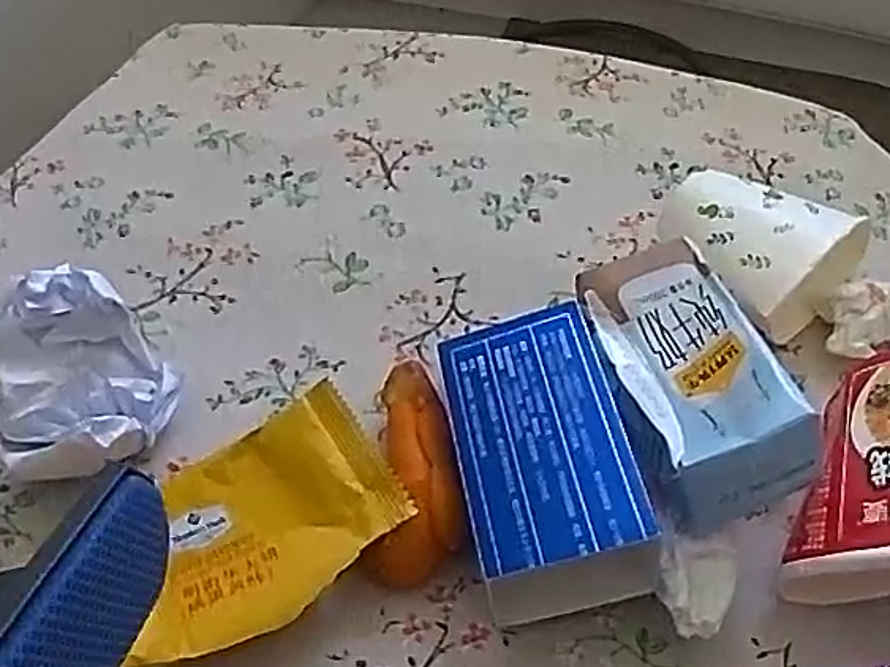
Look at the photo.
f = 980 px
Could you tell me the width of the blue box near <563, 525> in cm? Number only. 5.6
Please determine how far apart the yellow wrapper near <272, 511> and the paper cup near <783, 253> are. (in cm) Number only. 23.6
